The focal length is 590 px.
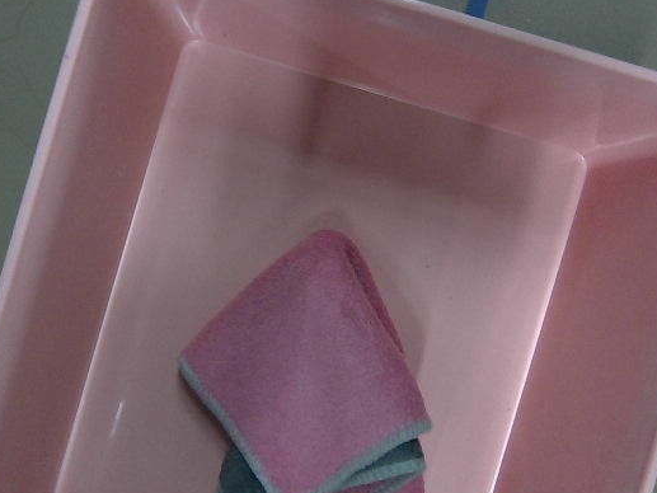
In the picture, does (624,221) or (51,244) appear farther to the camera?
(624,221)

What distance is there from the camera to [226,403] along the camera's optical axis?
28.1 cm

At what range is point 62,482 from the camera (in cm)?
31.1

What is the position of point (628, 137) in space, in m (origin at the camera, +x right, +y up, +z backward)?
(0.136, 0.049, -0.269)

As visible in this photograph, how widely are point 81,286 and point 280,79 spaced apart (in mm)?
142

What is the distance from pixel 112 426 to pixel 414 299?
0.566ft

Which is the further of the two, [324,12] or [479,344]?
[479,344]

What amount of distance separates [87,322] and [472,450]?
0.686 feet

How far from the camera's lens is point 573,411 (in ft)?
0.892

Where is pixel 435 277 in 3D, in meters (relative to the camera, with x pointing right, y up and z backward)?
(0.056, -0.016, -0.311)

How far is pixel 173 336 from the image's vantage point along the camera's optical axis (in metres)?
0.308

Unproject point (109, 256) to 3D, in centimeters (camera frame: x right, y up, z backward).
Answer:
(-10.8, -0.5, -28.8)

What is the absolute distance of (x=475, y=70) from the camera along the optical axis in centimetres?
24.5

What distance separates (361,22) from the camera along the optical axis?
227 millimetres

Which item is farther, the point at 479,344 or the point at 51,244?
the point at 479,344

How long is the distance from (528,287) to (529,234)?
0.092 feet

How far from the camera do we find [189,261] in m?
0.306

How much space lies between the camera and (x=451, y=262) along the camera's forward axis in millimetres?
311

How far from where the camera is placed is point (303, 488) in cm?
26.7

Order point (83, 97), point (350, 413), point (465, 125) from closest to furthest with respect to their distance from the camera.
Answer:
point (83, 97)
point (350, 413)
point (465, 125)

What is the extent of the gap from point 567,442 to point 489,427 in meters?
0.052

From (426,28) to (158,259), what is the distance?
6.95 inches

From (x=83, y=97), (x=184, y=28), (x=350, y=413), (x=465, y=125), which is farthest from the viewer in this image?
(x=465, y=125)
